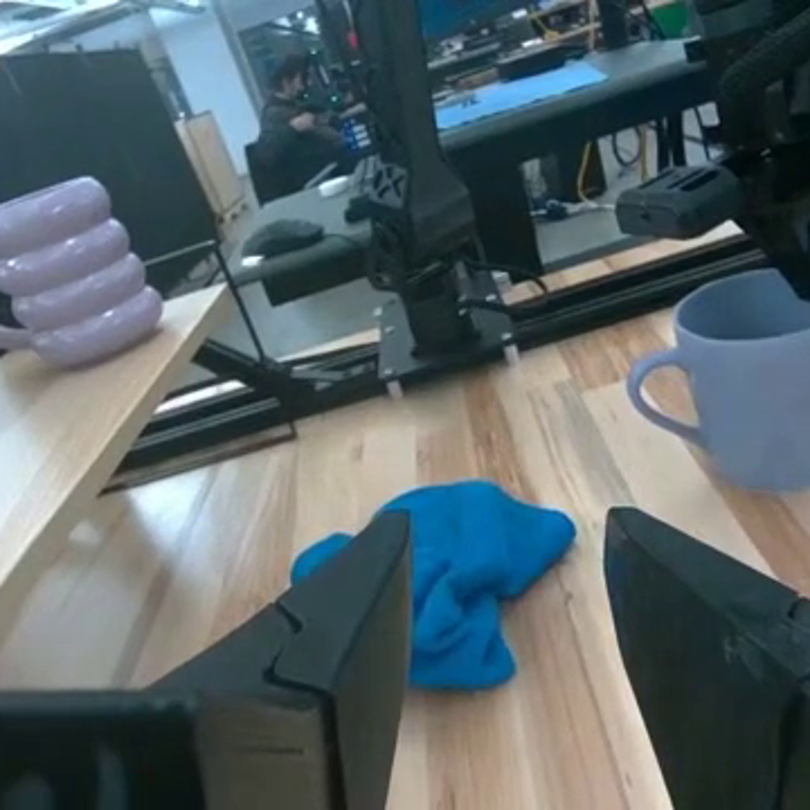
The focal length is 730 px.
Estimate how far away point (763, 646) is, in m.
0.064
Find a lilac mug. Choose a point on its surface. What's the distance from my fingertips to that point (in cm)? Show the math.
Where the fingertips would meet: pixel (509, 532), depth ≈ 10.9 cm
Lilac mug: pixel (55, 244), depth ≈ 44.3 cm
Forward = object depth − fingertip depth = 44.3 − 10.9 = 33.4 cm
Right of the fingertips ≈ -24.5 cm
Down from the fingertips ≈ -11.9 cm
Total distance = √(forward² + right² + down²) = √(33.4² + (-24.5)² + (-11.9)²) = 43.1 cm
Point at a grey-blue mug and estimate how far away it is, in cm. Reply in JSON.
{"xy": [763, 352], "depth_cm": 35.3}
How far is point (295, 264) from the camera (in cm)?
98.5
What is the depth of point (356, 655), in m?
0.066
